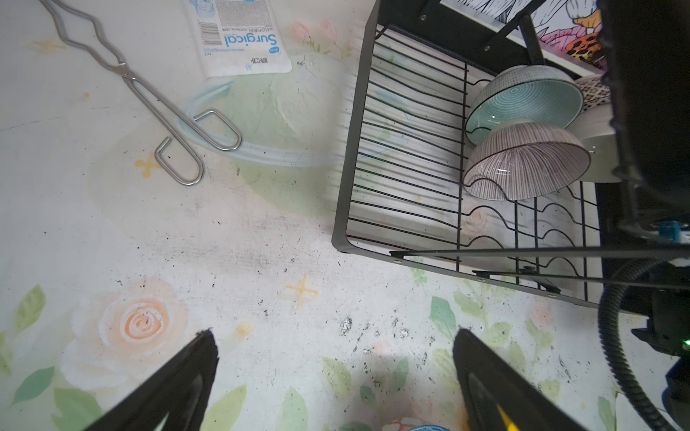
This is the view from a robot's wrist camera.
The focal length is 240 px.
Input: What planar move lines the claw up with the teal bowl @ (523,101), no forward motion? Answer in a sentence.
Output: In the wrist camera view, aligning the jaws with the teal bowl @ (523,101) takes a move of 24 cm right and 6 cm up.
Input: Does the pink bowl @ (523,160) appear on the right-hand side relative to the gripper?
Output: Yes
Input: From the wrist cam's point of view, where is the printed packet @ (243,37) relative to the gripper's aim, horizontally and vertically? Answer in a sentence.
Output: To center the printed packet @ (243,37) on the tool axis, the gripper moves 10 cm left and 13 cm up.
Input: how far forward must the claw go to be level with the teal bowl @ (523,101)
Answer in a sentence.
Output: Ignoring sideways offset, the teal bowl @ (523,101) is ahead of the fingertips along the gripper's pointing direction by 27 cm.
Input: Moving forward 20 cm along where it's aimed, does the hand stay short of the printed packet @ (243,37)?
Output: Yes
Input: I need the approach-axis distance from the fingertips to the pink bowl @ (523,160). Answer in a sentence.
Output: The approach-axis offset between the TCP and the pink bowl @ (523,160) is 23 cm.
